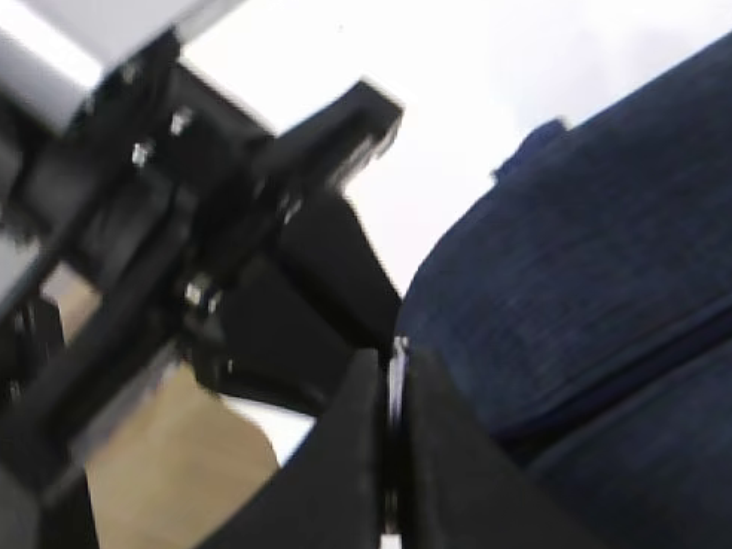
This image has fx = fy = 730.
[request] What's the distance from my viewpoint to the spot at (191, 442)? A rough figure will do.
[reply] 61 in
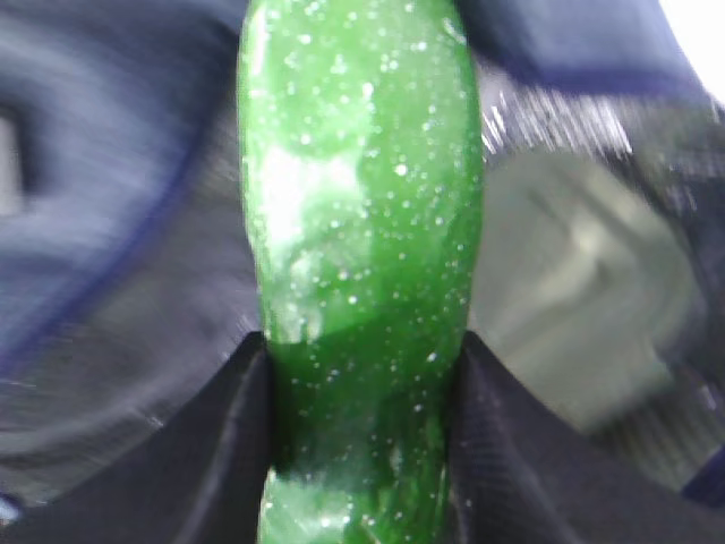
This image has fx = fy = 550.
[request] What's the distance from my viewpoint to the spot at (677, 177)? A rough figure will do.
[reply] 9 in
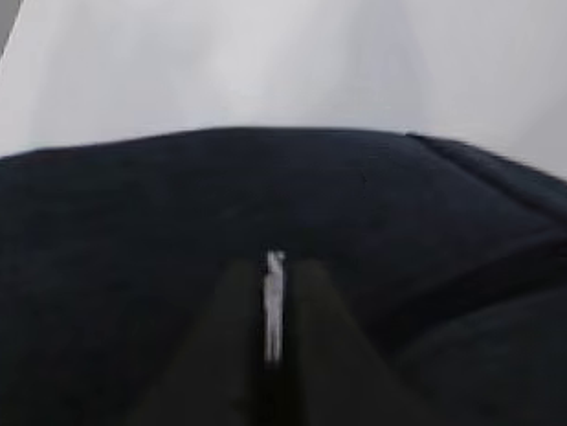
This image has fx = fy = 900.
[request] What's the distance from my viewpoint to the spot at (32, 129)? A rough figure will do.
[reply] 22 in
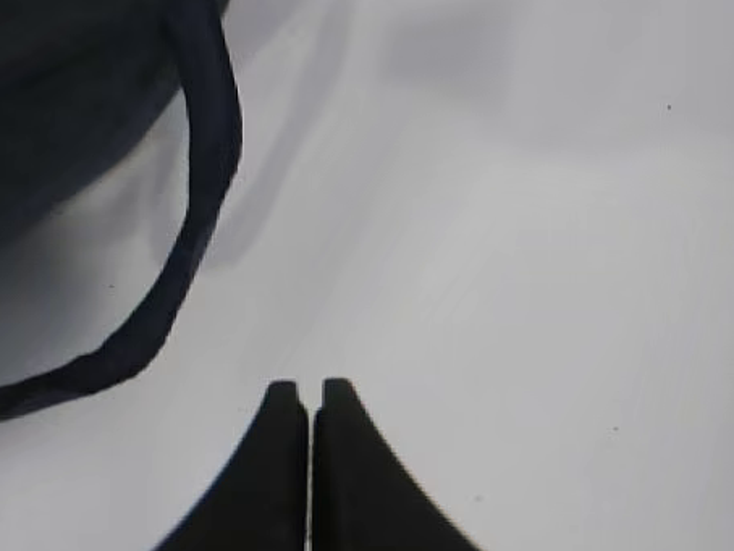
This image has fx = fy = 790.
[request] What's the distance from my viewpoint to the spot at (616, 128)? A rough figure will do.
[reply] 13 in
